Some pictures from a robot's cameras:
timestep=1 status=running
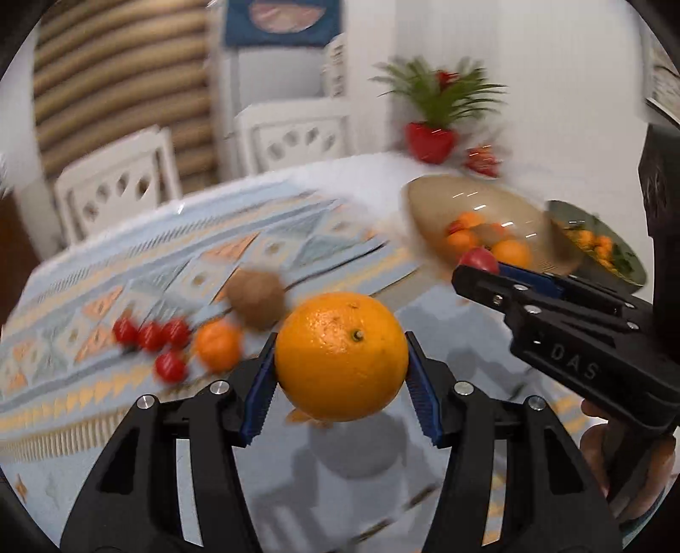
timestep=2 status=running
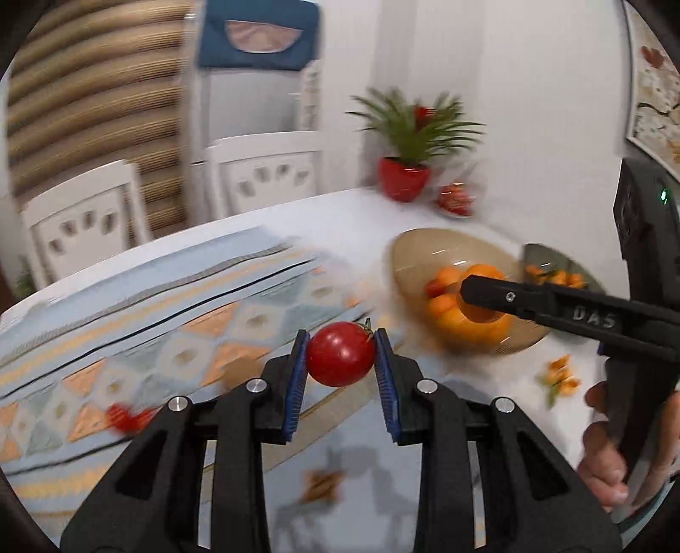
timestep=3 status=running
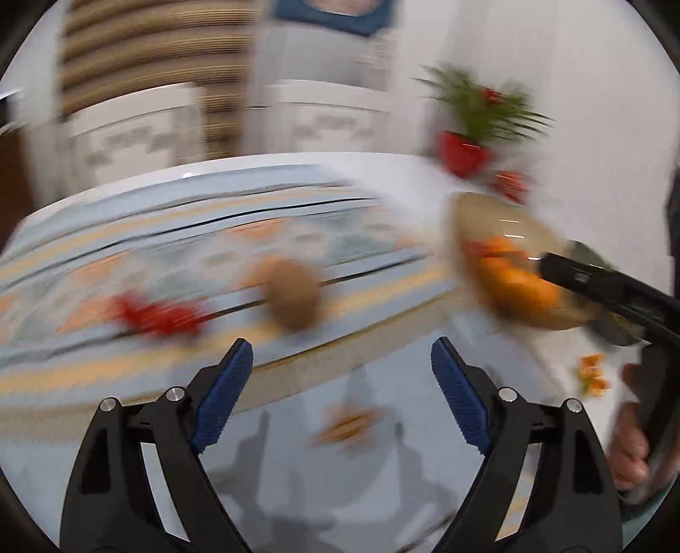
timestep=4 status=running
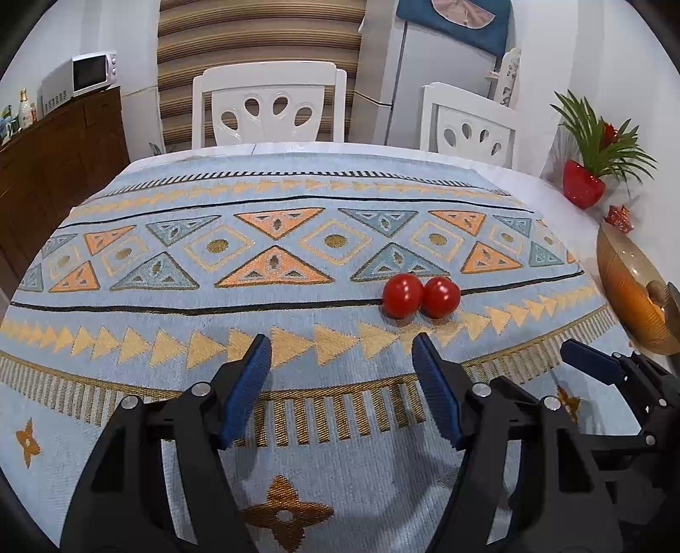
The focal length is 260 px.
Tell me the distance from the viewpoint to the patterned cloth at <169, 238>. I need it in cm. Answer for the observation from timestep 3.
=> The distance between the lens and the patterned cloth at <169, 238> is 25.2cm.
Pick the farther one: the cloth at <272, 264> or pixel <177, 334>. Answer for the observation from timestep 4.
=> Of the cloth at <272, 264> and pixel <177, 334>, the one farther from the camera is the cloth at <272, 264>.
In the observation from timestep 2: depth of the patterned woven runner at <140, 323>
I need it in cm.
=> The patterned woven runner at <140, 323> is at a depth of 26.2cm.
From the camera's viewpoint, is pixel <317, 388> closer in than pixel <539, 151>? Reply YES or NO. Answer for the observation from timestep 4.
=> YES
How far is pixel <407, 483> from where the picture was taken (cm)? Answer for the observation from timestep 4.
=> The depth at pixel <407, 483> is 9.7cm.
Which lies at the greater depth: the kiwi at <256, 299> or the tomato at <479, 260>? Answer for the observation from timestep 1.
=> From the camera's viewpoint, the farther of the kiwi at <256, 299> and the tomato at <479, 260> is the kiwi.
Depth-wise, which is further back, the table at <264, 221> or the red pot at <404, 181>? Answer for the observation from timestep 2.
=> From the camera's viewpoint, the farther of the table at <264, 221> and the red pot at <404, 181> is the red pot.
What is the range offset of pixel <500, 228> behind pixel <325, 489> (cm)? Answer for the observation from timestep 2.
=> Relative to the camera, pixel <500, 228> is deeper than pixel <325, 489> by 50.3cm.
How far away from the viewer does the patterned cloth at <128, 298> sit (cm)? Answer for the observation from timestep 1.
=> The estimated depth of the patterned cloth at <128, 298> from the camera is 24.3cm.
